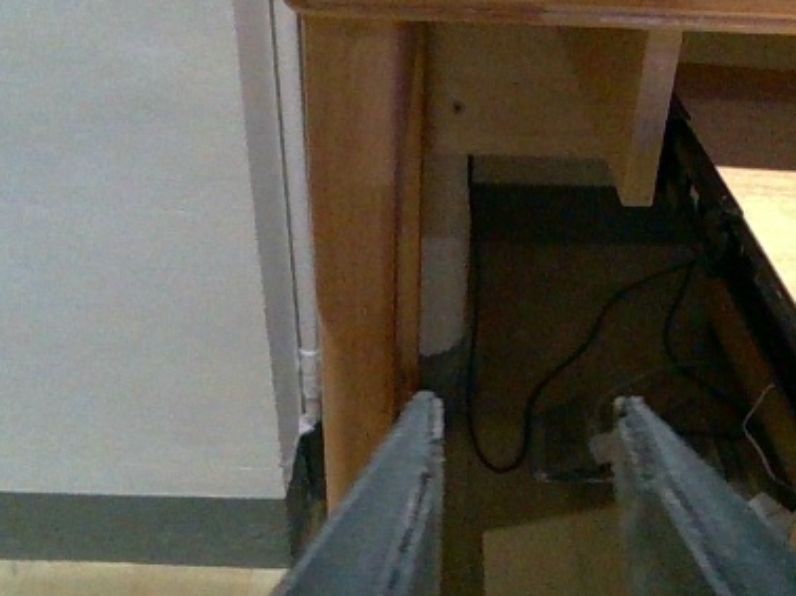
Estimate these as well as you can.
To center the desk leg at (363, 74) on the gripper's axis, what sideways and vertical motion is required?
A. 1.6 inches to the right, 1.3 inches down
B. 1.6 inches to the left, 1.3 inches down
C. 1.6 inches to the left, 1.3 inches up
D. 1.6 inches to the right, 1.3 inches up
B
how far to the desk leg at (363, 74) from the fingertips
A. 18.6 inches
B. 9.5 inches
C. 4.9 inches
B
